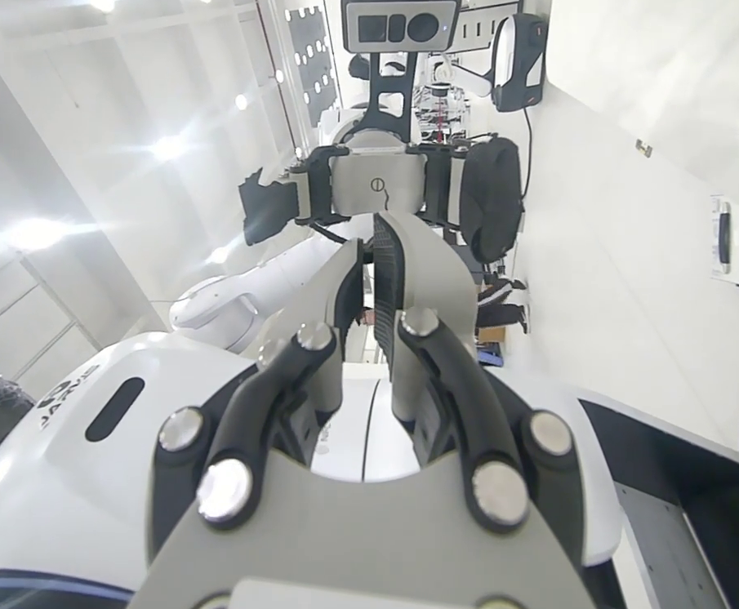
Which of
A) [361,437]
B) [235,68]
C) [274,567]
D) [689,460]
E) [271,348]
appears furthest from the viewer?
[235,68]

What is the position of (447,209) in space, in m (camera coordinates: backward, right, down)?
(-0.206, 0.046, -0.057)

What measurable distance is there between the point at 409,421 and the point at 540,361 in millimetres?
3473

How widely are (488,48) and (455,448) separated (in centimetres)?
407.8

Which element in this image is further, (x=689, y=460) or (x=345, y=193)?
(x=689, y=460)

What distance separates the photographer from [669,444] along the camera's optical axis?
1.496ft

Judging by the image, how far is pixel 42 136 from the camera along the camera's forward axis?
3269 mm

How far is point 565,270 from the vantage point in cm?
248.1

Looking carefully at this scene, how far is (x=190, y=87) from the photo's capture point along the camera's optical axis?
4607 millimetres

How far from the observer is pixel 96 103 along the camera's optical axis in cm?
363.4

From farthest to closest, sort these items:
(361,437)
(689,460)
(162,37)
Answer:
1. (162,37)
2. (689,460)
3. (361,437)

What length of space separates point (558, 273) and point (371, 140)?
2.735 meters

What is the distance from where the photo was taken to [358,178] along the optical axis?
20.7cm

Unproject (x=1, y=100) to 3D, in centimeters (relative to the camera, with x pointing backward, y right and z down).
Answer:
(-297.2, -332.1, -183.6)

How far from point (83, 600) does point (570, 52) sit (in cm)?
74.9

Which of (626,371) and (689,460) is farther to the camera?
(626,371)

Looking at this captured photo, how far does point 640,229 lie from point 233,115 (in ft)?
19.004

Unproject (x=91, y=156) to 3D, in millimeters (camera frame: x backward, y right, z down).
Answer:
(-3698, -3028, -1620)

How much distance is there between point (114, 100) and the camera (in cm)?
378.4

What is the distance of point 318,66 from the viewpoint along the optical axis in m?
6.250

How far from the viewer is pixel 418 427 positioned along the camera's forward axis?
3.83 inches

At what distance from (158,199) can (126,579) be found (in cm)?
516.6

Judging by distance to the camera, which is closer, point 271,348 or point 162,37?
point 271,348
